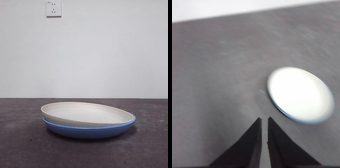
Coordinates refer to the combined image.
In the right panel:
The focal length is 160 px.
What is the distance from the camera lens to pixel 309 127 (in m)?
0.46

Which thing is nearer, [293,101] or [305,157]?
[305,157]

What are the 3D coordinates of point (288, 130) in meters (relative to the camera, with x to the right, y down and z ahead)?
(0.092, 0.135, 0.455)

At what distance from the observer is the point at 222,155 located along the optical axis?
7.6 centimetres

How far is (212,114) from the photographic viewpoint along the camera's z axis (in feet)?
1.57

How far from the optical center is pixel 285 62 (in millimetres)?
634

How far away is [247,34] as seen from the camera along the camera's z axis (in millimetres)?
735

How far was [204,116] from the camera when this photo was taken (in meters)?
0.47

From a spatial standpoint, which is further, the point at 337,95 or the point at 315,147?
the point at 337,95

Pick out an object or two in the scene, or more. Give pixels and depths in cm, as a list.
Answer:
- white plate (300,93): 53.1 cm
- desk (203,77): 56.6 cm

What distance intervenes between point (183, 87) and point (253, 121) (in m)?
0.26

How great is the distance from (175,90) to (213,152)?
0.24 metres

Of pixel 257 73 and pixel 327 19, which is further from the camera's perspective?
pixel 327 19

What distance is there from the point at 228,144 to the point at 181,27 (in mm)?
577

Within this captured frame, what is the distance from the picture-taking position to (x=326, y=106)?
49.9 centimetres

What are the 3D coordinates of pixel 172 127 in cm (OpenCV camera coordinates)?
(-22.6, 12.0, 44.9)

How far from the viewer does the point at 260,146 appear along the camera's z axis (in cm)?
11.2

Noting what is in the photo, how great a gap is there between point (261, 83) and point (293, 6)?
23.96 inches
